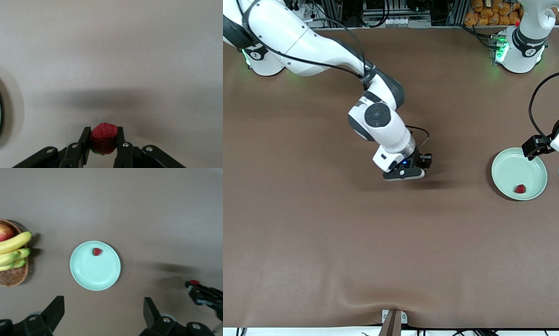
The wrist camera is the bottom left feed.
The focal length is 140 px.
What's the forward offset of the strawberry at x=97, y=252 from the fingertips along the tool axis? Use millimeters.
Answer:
350 millimeters
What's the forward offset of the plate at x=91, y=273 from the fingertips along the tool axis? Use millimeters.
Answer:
385 millimeters
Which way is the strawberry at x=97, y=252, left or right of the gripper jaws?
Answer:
left
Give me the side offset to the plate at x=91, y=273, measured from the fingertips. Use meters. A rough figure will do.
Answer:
left by 0.08 meters
